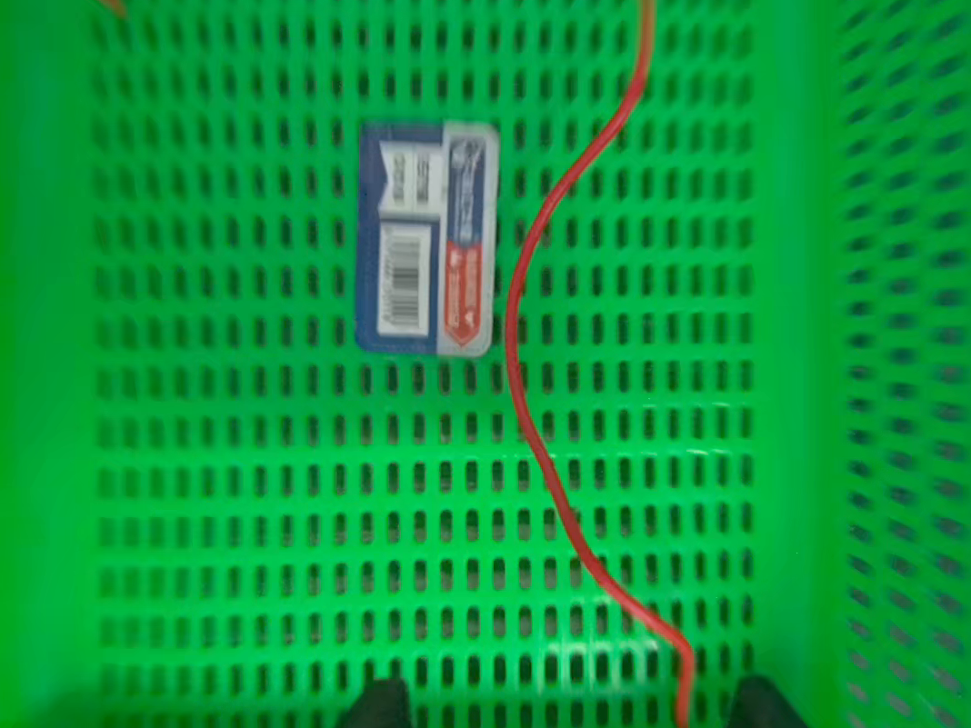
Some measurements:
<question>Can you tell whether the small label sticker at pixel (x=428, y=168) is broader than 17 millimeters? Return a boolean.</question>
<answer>true</answer>
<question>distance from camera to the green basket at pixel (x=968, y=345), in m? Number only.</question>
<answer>0.113</answer>
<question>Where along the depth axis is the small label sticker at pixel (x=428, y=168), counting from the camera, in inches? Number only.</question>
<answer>6.0</answer>
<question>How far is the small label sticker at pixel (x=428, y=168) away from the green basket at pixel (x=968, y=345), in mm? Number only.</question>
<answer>123</answer>
